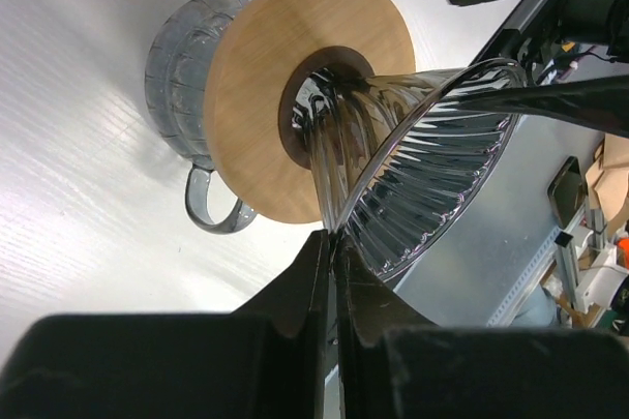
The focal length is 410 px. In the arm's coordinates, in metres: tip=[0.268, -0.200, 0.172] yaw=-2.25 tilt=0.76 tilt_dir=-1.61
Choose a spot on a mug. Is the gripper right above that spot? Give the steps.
Mug: pixel (178, 63)
Where the gripper would land: (266, 193)
Error right in the image ≈ 0.000 m
Error up in the image ≈ 0.046 m
Image right, in the arm's axes = (cos(yaw), sin(yaw)) = (cos(-2.25), sin(-2.25)) = (-0.628, -0.778)
Image up, in the arm's axes = (-sin(yaw), cos(yaw)) = (0.778, -0.628)
Move = error right · image right + error up · image up = 0.000 · (-0.628, -0.778) + 0.046 · (0.778, -0.628) = (0.036, -0.029) m
Goal = tip + move = (0.268, -0.200) + (0.036, -0.029) = (0.304, -0.229) m
Distance to move = √(0.036² + (-0.029)²) = 0.046 m
Lined up (within 0.02 m)? 0.046 ≥ 0.02, so no
